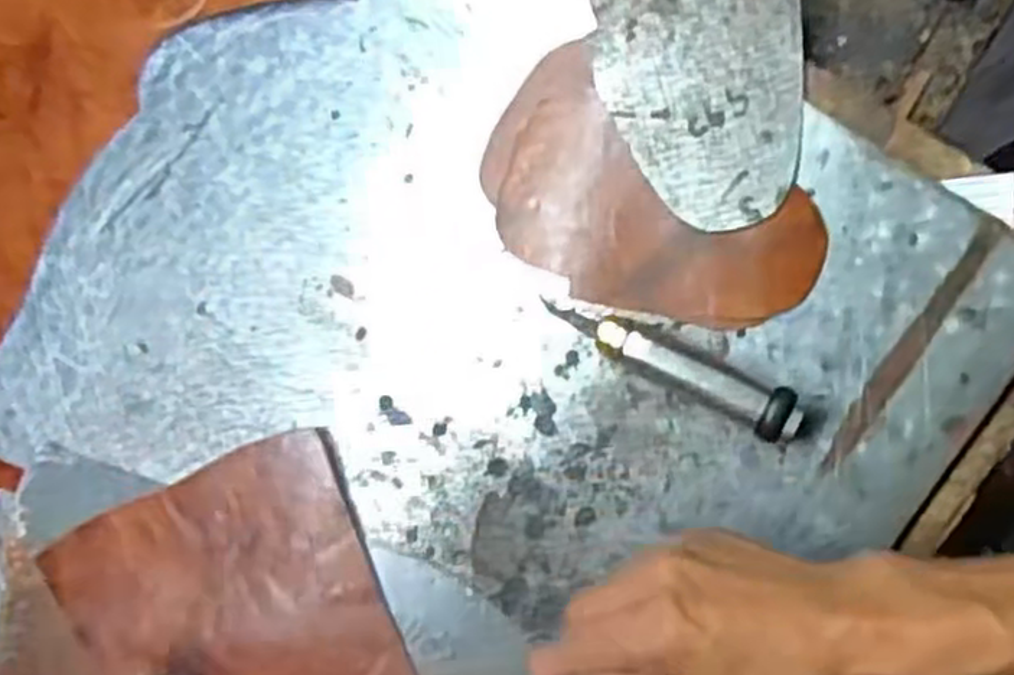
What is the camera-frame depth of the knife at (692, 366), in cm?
47.5
